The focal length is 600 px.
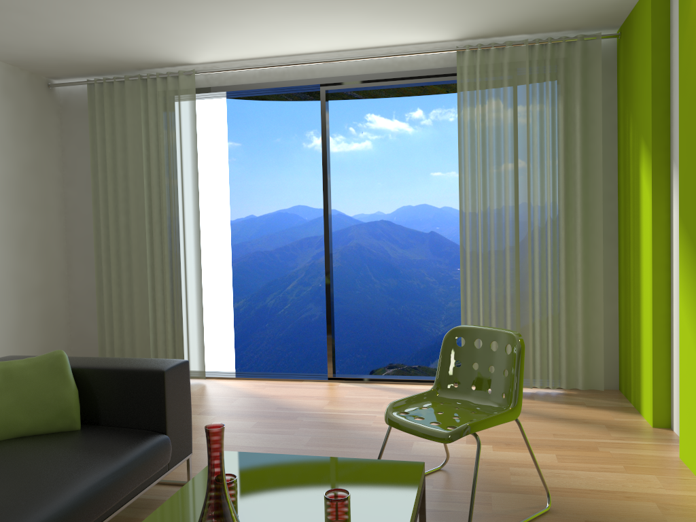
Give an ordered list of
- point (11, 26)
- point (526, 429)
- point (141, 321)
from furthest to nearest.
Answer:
point (141, 321)
point (11, 26)
point (526, 429)

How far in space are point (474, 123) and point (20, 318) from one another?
3.92m

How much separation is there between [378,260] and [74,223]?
21.1 ft

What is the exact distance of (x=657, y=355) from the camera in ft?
11.8

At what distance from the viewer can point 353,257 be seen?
11.1 metres

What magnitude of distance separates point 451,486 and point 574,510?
55cm

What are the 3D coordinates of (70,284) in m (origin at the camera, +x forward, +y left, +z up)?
(5.46, 2.51, -0.21)

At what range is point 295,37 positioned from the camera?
4341 millimetres

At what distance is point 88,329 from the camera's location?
544 cm

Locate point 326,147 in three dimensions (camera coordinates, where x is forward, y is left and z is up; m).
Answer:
(4.93, 0.17, 0.93)

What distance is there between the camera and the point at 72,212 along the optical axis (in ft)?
17.8

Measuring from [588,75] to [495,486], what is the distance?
118 inches

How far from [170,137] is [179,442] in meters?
2.97

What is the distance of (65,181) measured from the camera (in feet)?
17.8

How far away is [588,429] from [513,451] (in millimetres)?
635

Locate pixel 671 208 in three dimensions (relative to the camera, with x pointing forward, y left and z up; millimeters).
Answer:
(3546, -1901, 310)

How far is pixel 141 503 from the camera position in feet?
9.04

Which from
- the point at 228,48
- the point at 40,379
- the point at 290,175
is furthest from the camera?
the point at 290,175

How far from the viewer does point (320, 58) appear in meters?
4.87

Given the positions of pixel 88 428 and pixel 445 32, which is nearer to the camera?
pixel 88 428

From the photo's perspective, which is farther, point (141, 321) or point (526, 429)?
point (141, 321)

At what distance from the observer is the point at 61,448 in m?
2.41

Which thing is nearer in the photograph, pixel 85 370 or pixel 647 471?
pixel 85 370
